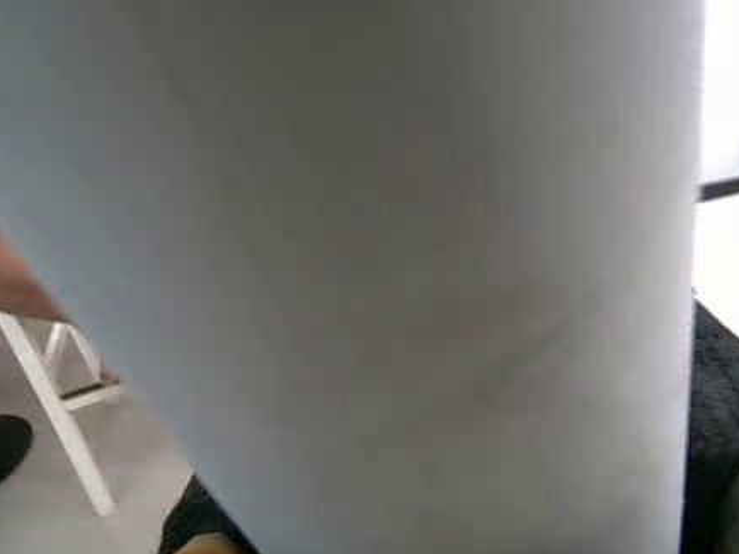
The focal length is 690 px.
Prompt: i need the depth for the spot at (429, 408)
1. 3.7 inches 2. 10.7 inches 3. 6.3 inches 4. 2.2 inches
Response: 4.

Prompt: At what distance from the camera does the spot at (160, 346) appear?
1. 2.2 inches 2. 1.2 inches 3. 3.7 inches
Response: 1.

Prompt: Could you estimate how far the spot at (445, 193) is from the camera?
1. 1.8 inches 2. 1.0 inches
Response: 1.

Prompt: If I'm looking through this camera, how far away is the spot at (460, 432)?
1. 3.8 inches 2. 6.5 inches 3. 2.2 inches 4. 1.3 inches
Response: 3.

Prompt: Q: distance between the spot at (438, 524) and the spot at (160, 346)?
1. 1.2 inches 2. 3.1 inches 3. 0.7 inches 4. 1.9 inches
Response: 1.

